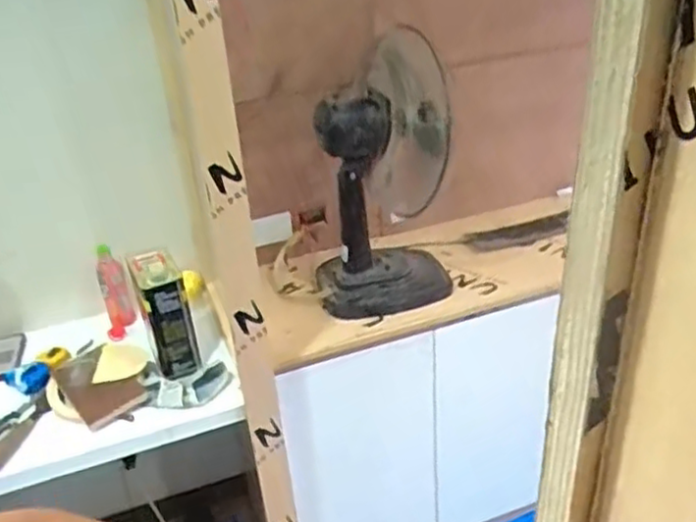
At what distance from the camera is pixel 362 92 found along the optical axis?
1.477 meters

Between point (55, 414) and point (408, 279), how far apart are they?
0.837m

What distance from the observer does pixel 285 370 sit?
5.038 ft

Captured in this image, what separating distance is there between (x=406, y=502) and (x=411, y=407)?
0.884 feet

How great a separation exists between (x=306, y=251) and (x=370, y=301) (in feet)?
0.884

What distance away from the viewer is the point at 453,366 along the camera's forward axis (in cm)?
165.2

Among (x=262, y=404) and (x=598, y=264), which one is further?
(x=262, y=404)

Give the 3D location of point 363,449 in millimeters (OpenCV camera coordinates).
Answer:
(38, 462, 1686)

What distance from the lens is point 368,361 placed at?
1601 millimetres

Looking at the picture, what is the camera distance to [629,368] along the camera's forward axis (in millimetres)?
213

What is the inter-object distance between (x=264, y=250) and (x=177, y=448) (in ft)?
1.901

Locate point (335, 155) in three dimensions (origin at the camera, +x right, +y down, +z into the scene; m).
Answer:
(-0.029, -0.241, 1.570)

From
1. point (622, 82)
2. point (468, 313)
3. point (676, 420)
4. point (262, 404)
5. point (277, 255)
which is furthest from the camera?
point (277, 255)

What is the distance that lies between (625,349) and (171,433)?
4.470 ft

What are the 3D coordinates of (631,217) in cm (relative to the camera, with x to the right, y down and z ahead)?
(7.8, -1.2, 19.0)

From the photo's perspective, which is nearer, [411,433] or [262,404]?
[262,404]

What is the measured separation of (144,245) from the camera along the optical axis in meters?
1.632

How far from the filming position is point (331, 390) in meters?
1.601

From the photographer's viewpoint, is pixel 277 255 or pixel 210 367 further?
pixel 277 255

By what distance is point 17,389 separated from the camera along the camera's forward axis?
1532 mm

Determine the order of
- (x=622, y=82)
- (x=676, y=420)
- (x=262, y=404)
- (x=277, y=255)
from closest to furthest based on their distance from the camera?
1. (x=622, y=82)
2. (x=676, y=420)
3. (x=262, y=404)
4. (x=277, y=255)

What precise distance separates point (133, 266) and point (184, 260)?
27.6cm

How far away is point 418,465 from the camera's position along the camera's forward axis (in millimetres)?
1731
